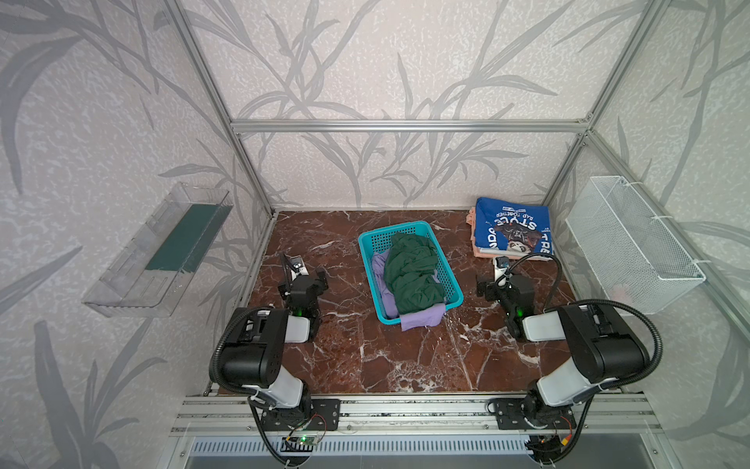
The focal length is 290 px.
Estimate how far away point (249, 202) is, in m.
1.146
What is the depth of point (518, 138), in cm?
104.4
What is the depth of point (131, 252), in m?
0.626
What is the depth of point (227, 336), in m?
0.452
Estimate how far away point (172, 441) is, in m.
0.722
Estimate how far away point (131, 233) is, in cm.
62.4
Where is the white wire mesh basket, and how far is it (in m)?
(634, 272), 0.791 m
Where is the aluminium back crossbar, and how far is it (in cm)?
(558, 126), 96.7 cm
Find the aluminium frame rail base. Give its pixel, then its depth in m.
(232, 416), 0.759 m
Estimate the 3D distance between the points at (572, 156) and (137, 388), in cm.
143.9
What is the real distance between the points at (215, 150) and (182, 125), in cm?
14.4
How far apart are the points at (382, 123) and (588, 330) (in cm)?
81.8
